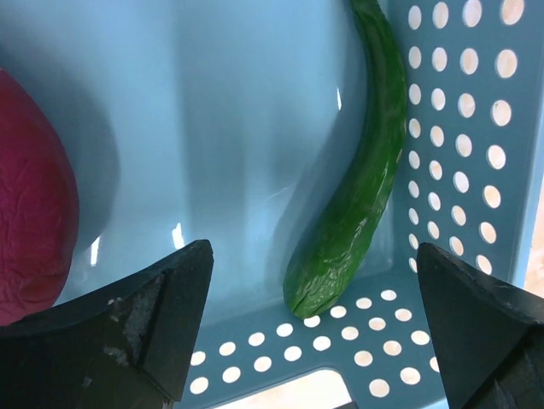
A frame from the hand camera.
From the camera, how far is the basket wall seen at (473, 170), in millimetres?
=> 128 mm.
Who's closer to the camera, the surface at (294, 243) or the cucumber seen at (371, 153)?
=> The cucumber seen at (371, 153).
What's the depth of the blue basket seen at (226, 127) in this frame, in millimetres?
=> 164 mm.
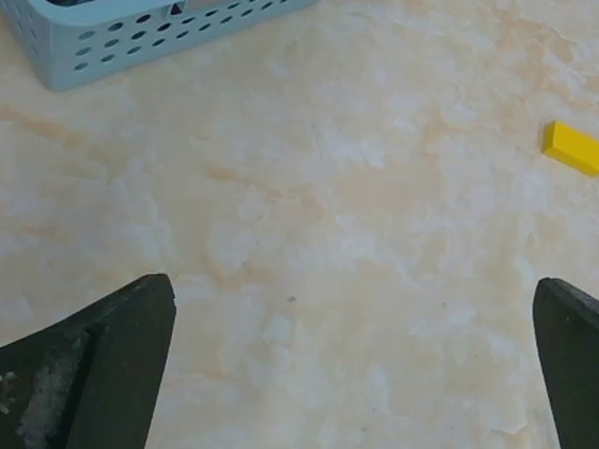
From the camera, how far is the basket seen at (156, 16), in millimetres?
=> 314 mm.
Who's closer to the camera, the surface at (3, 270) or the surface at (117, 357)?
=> The surface at (117, 357).
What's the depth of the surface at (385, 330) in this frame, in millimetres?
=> 365 mm.
